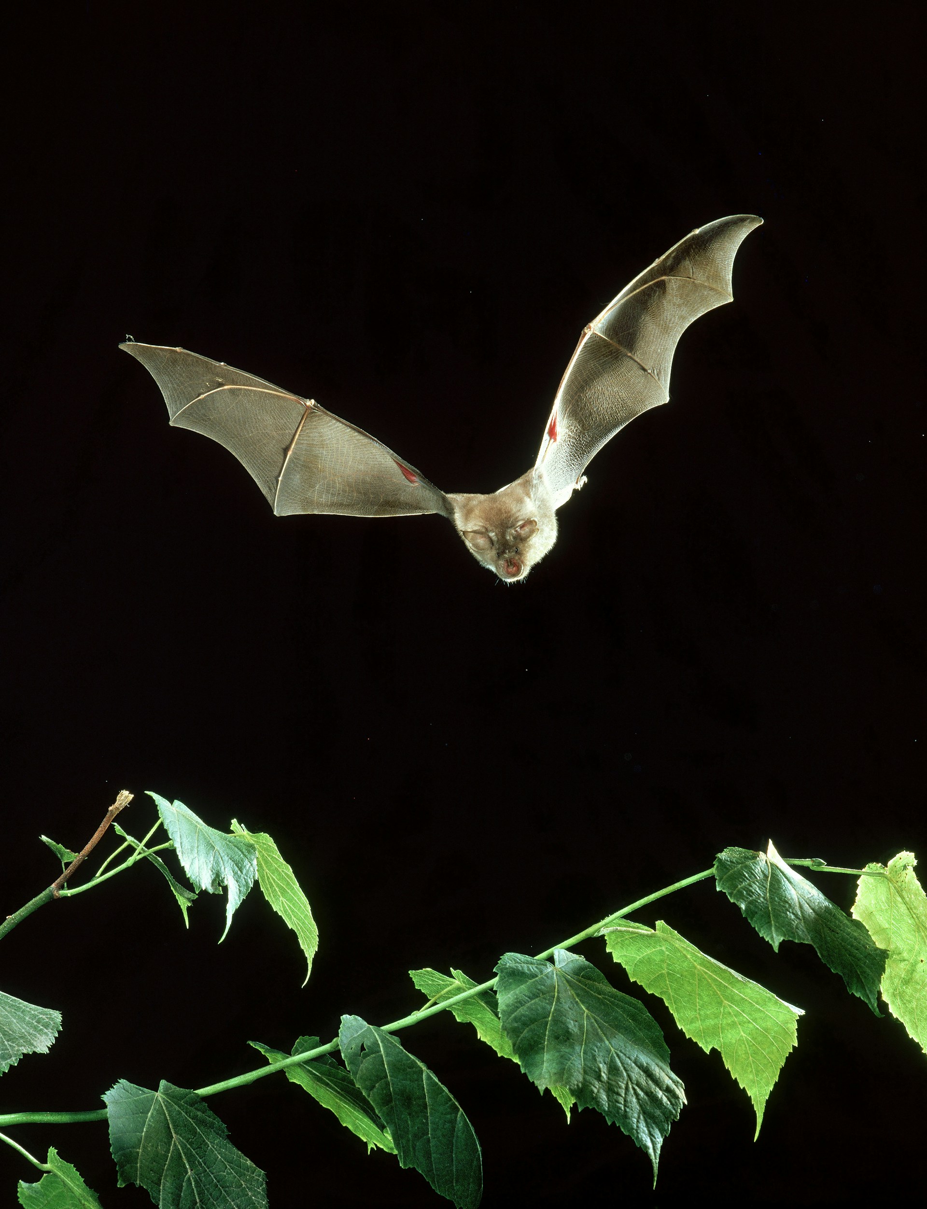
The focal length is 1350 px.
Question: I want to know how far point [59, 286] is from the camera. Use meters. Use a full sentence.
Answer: The distance from the camera to point [59, 286] is 0.523 m.

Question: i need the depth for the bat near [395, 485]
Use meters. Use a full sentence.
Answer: The scene depth at the bat near [395, 485] is 0.509 m.

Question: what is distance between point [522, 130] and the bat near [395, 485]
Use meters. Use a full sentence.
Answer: The distance from point [522, 130] to the bat near [395, 485] is 0.152 m.

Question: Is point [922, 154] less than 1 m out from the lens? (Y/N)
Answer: Y

